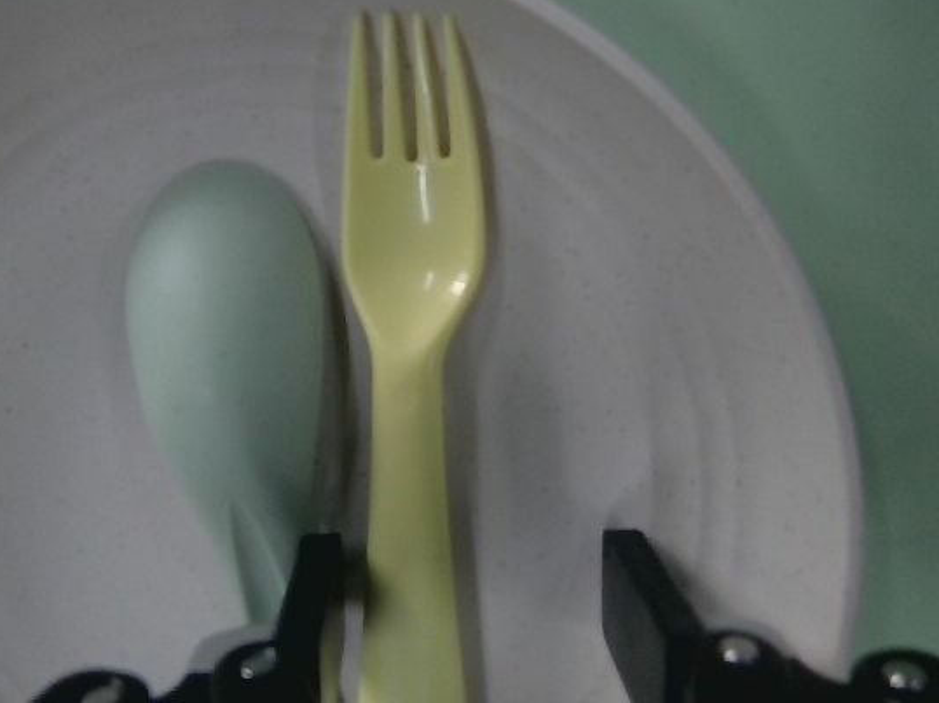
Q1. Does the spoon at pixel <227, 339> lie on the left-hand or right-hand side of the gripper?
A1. left

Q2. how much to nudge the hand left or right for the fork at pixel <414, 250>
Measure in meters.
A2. left by 0.011 m

